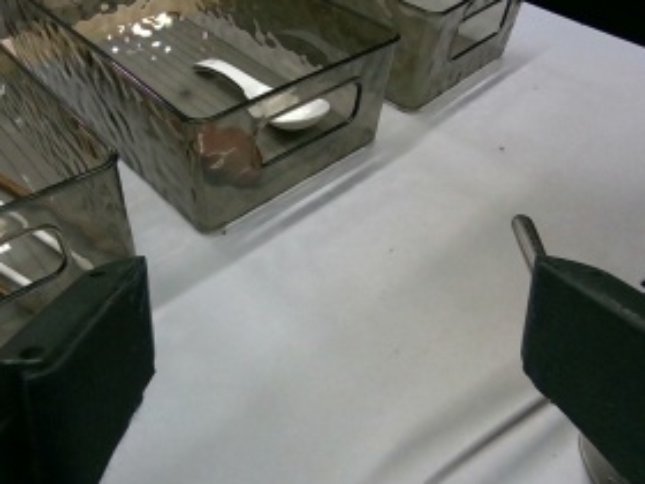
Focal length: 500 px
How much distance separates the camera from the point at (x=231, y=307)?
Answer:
around 9.9 in
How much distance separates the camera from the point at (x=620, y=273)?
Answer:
around 11.6 in
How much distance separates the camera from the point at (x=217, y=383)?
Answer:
around 8.7 in
